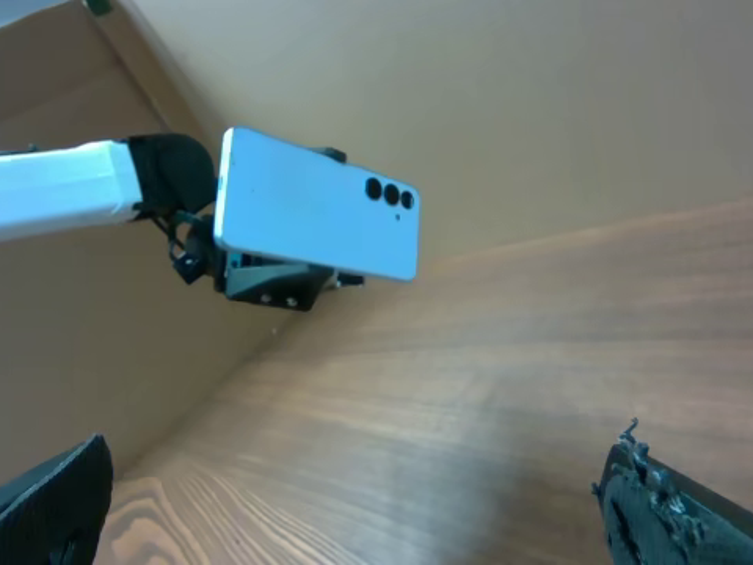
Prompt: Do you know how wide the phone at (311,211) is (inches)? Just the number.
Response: 2.6

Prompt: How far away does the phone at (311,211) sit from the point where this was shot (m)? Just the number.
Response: 0.307

